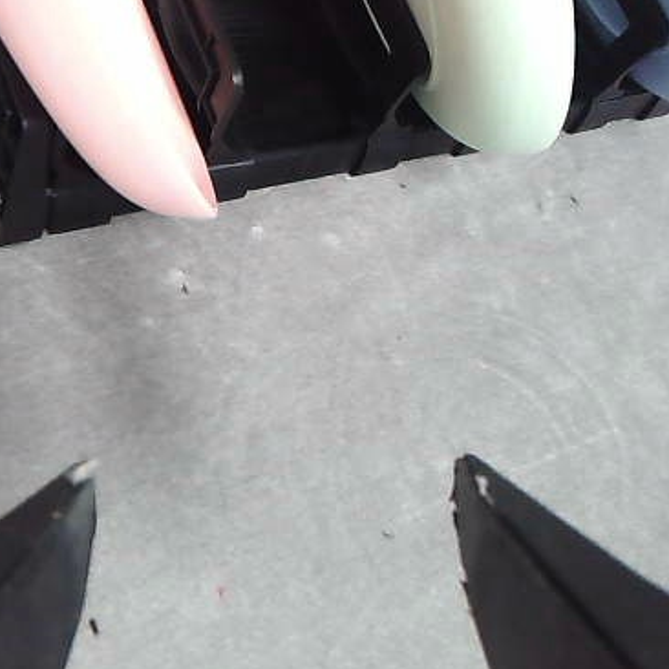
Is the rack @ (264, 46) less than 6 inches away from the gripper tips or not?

no

